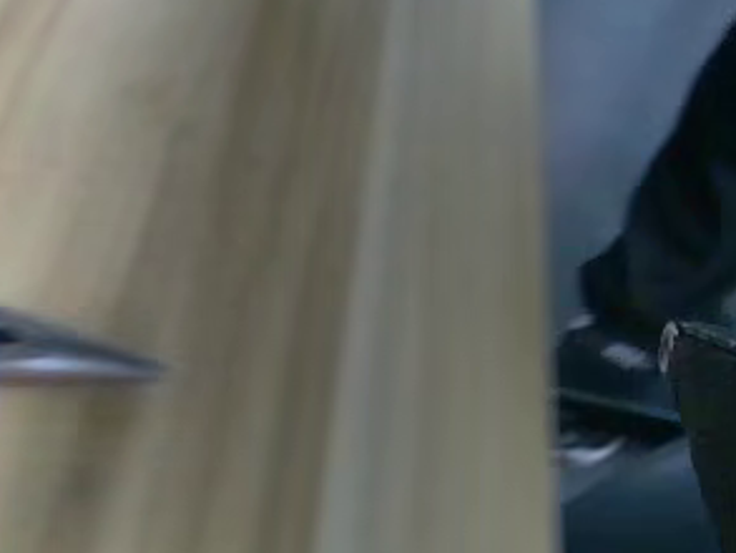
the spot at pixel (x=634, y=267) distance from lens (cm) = 102.4
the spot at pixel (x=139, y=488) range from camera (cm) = 20.8
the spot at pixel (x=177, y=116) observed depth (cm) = 28.4
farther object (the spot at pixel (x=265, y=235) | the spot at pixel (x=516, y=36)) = spot at pixel (x=516, y=36)
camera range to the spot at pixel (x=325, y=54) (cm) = 32.0
